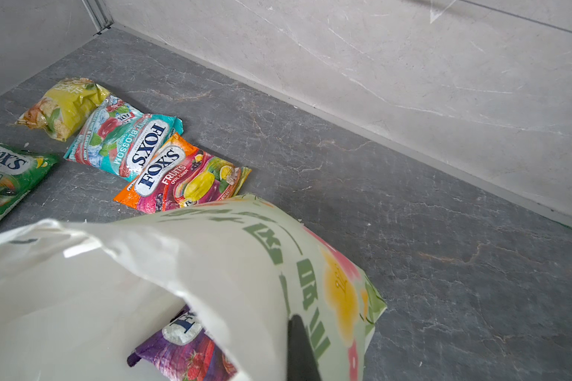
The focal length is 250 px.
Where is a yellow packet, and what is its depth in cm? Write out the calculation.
Position in the image: (58, 114)
Edge pixels: (48, 91), (81, 126)
Size in the image = √((81 − 48)² + (126 − 91)²) = 48 px
True size ≈ 7.8 cm
Depth = focal length × true size / size in the image = 250 × 7.8 / 48 = 40.6 cm
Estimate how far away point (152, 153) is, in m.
0.410
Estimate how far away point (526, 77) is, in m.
0.322
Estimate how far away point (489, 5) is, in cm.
29.2
